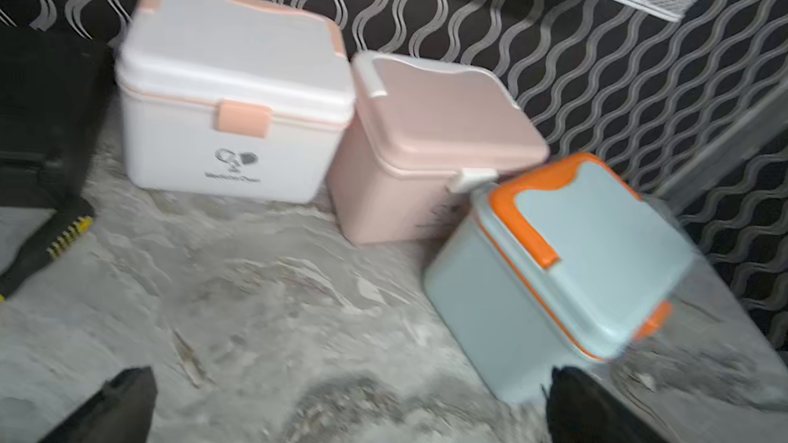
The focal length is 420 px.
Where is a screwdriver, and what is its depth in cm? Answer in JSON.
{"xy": [67, 224], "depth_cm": 36.5}
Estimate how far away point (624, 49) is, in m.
0.603
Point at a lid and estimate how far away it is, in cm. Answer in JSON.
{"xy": [211, 46], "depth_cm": 37.9}
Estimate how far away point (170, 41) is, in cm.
36.9
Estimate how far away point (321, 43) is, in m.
0.451
